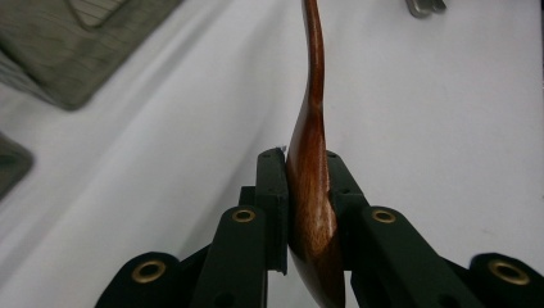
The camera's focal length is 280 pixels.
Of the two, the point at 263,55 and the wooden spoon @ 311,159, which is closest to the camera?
wooden spoon @ 311,159
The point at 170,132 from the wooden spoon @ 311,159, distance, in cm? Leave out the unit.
10.8
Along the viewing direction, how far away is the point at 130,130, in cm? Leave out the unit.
16.2
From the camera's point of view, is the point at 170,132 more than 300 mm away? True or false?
False
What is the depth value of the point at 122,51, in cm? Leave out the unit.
17.7
